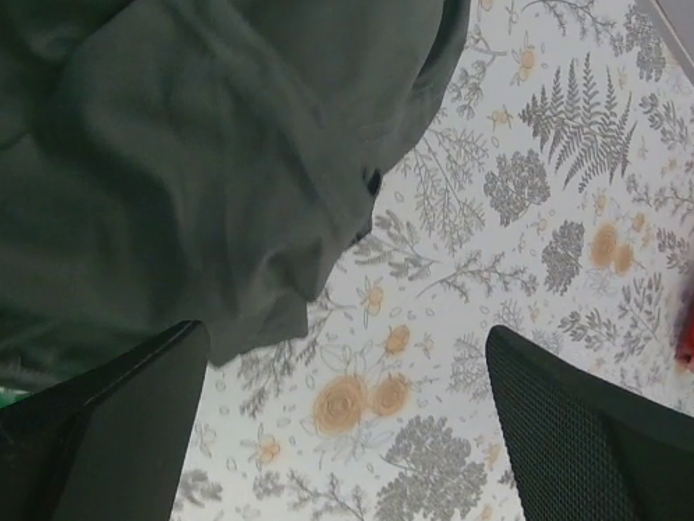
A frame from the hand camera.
Estimate how far from the lens the surface at (346, 170) is. 0.188 metres.
Need to know the nearer one: the surface at (679, 10) or the surface at (230, 94). The surface at (230, 94).
Between the surface at (358, 144) and the surface at (151, 309), what's the distance? 0.093 metres.
how far away is the surface at (209, 456) from the camera in this shot 0.291 metres.
